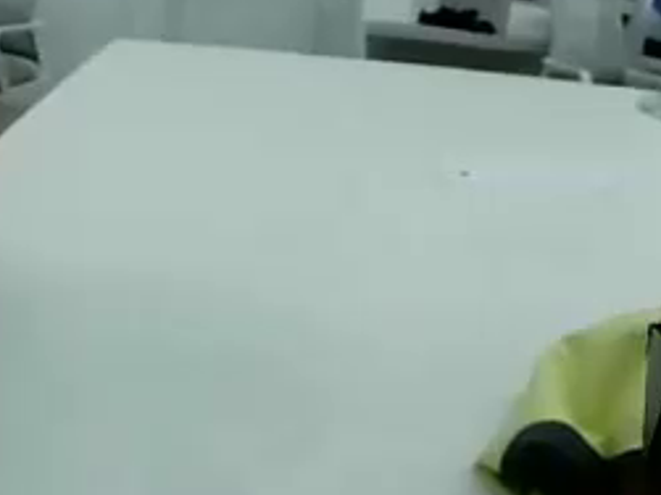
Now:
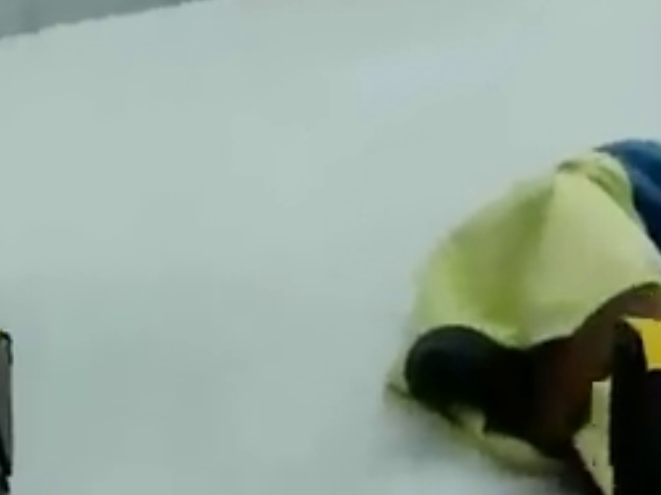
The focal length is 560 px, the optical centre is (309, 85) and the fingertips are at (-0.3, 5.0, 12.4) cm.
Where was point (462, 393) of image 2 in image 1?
[543, 484]
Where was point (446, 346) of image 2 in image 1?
[551, 439]
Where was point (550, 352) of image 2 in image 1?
[638, 462]
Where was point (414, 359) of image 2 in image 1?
[517, 445]
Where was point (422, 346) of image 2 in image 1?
[527, 435]
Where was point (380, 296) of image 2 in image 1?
[482, 384]
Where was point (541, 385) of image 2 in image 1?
[621, 494]
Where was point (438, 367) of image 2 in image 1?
[535, 457]
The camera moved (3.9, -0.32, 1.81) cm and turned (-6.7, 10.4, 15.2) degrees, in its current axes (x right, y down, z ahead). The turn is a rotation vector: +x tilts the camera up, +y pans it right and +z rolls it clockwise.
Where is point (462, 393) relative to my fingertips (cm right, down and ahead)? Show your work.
Match in image 1: (543, 484)
Lens distortion: too large to triangulate
Depth by eye ~ 17.6 cm
Right of the camera ~ 5.6 cm
Down from the camera ~ 11.2 cm
Offset = (right, down, depth) - fingertips = (5.6, 11.2, 17.6) - (-0.3, 5.0, 12.4) = (5.9, 6.2, 5.2) cm
Between the fingers? no
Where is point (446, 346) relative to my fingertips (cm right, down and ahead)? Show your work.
Match in image 1: (551, 439)
Lens distortion: too large to triangulate
Depth by eye ~ 18.0 cm
Right of the camera ~ 4.9 cm
Down from the camera ~ 9.3 cm
Offset = (right, down, depth) - fingertips = (4.9, 9.3, 18.0) - (-0.3, 5.0, 12.4) = (5.2, 4.3, 5.6) cm
Between the fingers? no
